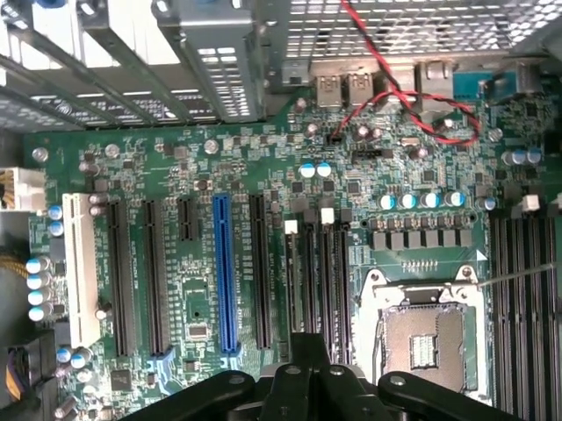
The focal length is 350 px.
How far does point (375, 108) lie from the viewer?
0.654 feet

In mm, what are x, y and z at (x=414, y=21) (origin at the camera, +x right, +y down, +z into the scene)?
(54, -78, 137)

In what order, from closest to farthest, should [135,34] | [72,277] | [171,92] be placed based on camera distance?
1. [135,34]
2. [171,92]
3. [72,277]

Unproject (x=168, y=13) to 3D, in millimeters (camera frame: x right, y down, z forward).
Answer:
(-31, -55, 94)

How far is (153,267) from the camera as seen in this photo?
7.76 inches

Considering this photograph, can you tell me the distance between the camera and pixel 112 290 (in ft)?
0.643

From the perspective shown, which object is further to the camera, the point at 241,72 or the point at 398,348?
the point at 398,348

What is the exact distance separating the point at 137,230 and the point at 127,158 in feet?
0.141

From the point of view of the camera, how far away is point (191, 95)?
155 mm

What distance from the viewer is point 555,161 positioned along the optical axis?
0.209 m

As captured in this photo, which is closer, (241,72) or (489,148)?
(241,72)

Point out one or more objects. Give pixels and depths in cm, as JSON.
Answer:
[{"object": "CPU socket", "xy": [426, 337], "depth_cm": 20.8}]

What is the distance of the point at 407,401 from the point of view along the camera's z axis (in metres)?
0.092

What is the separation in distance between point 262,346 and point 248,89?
138 millimetres

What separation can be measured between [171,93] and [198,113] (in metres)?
0.033

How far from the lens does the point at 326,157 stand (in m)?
0.206

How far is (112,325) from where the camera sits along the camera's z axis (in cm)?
20.5

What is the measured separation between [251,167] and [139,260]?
3.40 inches
